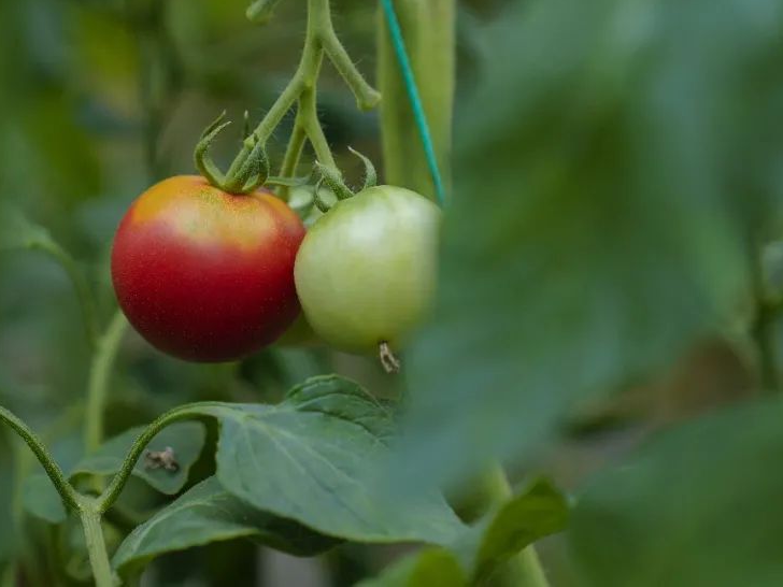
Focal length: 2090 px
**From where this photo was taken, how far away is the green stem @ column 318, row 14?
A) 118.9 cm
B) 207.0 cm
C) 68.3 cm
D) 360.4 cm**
C

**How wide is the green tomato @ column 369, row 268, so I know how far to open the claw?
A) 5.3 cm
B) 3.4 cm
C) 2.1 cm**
A

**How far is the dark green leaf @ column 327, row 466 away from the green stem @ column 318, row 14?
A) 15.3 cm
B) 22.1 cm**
A

